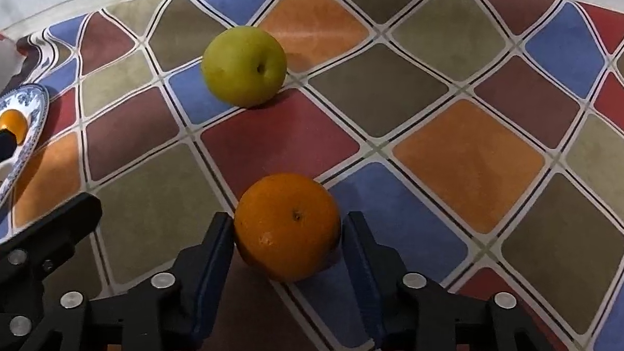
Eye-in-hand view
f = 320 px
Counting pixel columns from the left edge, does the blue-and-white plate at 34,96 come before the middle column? Yes.
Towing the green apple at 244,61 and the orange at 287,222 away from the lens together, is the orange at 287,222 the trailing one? Yes.
